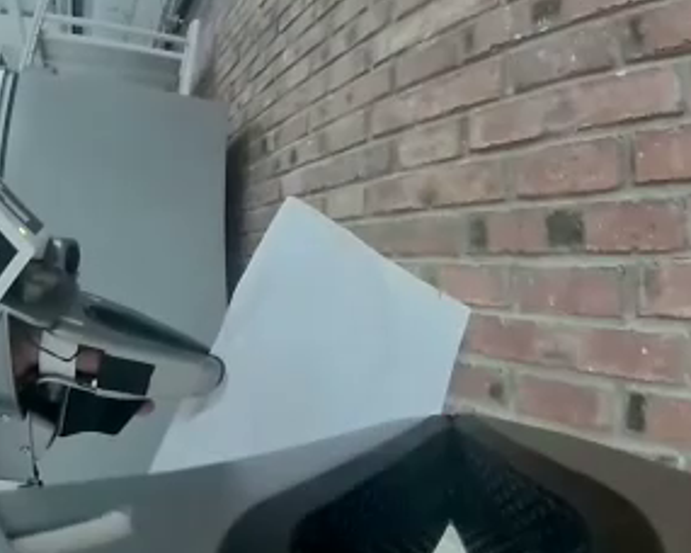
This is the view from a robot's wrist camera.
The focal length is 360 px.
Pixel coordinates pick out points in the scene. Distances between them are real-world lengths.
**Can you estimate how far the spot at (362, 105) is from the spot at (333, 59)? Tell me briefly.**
~150 mm

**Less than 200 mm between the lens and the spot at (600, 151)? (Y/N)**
N.

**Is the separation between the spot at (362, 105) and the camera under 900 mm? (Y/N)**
Y.

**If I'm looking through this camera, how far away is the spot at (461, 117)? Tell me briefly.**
Close to 390 mm.

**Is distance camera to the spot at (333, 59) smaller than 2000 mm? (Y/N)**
Y.

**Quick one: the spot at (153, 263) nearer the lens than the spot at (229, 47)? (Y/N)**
Y.

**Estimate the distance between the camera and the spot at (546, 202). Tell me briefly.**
Somewhere near 313 mm.

